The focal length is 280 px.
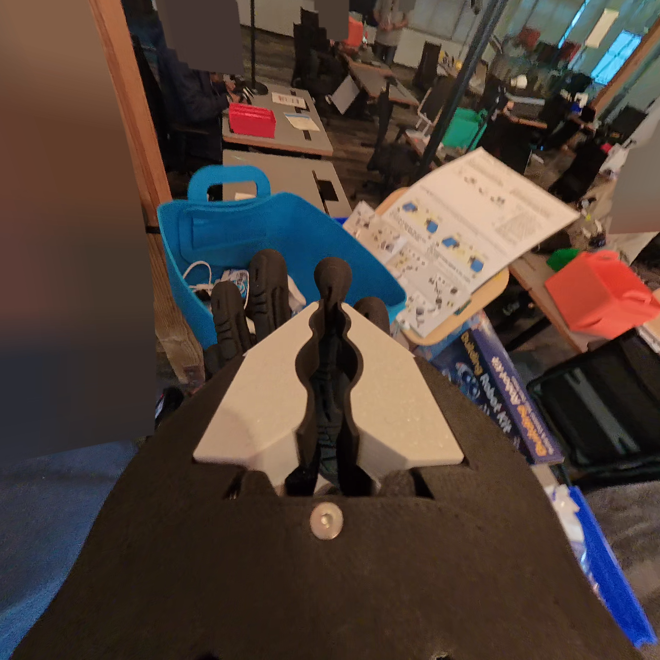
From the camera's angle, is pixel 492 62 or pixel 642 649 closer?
pixel 642 649

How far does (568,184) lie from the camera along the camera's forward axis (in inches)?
136.59

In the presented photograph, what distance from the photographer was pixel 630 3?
4404mm

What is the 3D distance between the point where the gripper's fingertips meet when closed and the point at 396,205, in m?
0.60

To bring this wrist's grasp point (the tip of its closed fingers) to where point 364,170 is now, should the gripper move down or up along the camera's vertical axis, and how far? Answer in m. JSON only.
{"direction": "up", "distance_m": 2.188}

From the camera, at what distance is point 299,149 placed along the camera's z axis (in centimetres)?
193.6

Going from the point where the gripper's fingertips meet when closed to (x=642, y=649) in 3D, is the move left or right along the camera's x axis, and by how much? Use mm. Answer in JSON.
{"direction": "right", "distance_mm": 1541}

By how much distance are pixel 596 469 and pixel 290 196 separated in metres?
1.79

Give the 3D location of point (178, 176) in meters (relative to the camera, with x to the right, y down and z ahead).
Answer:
(-1.443, -1.459, 2.633)

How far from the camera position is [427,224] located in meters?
0.62

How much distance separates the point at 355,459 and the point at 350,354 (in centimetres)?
3.7

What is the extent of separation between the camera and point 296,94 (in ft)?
8.29

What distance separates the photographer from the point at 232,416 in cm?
7.3

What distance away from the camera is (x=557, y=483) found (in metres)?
0.64

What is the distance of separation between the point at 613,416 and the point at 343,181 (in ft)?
11.12

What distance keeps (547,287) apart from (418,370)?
7.230ft

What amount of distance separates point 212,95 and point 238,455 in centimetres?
207.4

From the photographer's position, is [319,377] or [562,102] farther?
[562,102]

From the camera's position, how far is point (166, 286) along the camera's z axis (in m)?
1.02

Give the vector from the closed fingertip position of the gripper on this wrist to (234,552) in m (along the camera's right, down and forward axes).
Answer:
(-0.016, 0.051, -0.107)

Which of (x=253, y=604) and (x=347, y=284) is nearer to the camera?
(x=253, y=604)

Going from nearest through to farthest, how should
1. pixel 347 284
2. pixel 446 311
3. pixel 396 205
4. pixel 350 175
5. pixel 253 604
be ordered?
1. pixel 253 604
2. pixel 347 284
3. pixel 446 311
4. pixel 396 205
5. pixel 350 175

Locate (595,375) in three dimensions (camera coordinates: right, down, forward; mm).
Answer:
(1229, 209, 1280)

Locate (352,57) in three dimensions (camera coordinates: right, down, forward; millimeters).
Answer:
(369, -4456, 4535)

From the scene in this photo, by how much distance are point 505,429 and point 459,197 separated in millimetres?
489

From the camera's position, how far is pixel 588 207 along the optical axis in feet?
6.93

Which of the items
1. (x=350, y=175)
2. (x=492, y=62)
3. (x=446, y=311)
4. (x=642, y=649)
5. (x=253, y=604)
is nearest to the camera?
(x=253, y=604)
